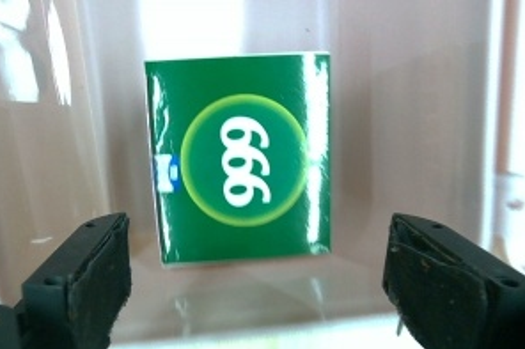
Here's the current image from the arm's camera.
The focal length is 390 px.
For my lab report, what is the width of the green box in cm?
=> 7.2 centimetres.
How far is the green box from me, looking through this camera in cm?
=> 15.4 centimetres.
